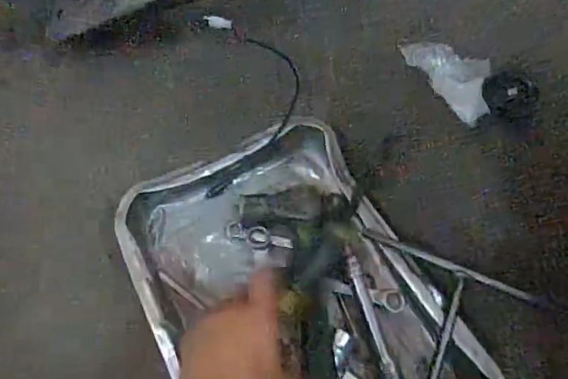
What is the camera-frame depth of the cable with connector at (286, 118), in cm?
59.5
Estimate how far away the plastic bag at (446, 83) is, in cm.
61.5
